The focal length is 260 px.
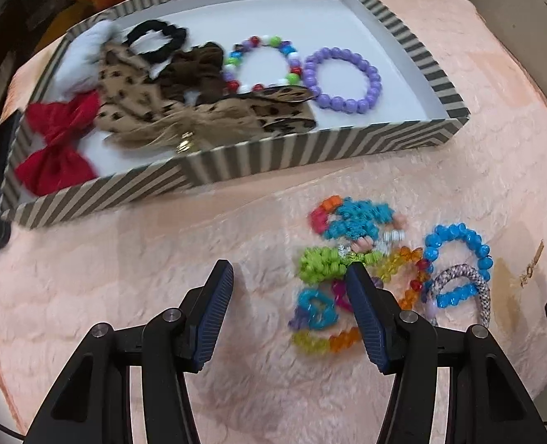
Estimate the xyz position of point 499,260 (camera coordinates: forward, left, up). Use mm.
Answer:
(134, -167, -32)

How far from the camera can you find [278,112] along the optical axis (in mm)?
135

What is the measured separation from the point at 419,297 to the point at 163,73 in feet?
0.674

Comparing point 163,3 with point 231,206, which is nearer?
point 231,206

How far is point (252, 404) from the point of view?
0.109 m

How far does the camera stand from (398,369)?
0.203 feet

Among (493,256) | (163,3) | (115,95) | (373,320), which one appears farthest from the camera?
(163,3)

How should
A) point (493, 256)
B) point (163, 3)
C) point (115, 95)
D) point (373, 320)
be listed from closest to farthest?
point (373, 320), point (115, 95), point (493, 256), point (163, 3)

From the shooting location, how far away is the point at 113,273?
0.126m

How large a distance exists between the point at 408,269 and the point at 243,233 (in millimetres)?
95

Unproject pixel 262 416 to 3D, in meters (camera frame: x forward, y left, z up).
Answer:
(0.107, 0.007, -0.103)

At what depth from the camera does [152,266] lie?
12.8 cm

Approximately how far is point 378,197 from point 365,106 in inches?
2.53

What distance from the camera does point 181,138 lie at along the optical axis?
0.438 feet

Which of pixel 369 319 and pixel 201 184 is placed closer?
pixel 369 319

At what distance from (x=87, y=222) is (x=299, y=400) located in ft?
0.531

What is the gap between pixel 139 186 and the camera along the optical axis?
0.118 meters

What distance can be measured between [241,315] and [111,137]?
127 mm

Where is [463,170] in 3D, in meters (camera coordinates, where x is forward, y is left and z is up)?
(0.152, -0.144, 0.037)

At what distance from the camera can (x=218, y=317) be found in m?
0.096

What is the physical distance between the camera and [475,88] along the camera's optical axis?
185 millimetres

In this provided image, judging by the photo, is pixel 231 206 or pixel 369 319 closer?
pixel 369 319

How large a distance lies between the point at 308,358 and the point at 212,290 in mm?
63
